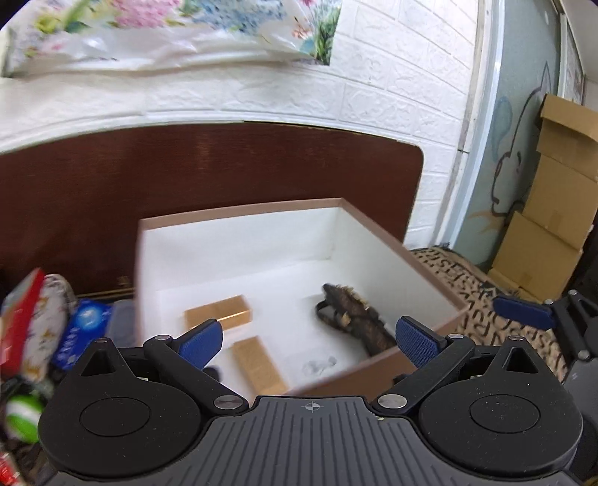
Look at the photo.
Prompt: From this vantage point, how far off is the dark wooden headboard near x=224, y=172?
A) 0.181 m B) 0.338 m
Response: B

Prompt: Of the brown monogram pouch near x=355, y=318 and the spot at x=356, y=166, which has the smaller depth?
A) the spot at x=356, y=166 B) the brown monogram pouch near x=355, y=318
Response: B

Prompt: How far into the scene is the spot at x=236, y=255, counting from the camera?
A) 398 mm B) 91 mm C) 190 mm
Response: A

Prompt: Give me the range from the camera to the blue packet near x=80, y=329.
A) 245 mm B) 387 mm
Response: A

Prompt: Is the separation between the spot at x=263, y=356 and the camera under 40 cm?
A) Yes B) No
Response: A

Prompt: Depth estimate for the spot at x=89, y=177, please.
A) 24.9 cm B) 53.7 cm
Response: A

